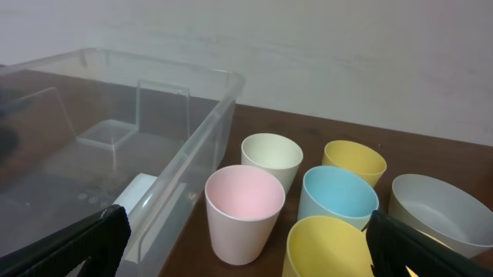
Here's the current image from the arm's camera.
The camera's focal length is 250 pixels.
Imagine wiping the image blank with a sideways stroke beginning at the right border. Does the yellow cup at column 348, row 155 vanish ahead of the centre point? Yes
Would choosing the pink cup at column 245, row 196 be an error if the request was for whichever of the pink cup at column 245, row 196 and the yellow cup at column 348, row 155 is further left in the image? No
